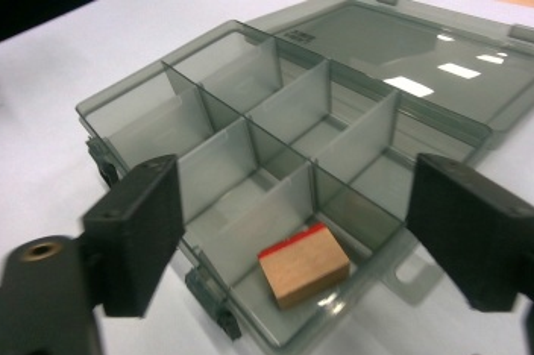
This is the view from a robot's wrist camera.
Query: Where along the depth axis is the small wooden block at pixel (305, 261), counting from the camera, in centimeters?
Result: 14.3 centimeters
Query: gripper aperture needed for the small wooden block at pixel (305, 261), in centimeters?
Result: 3.4 centimeters
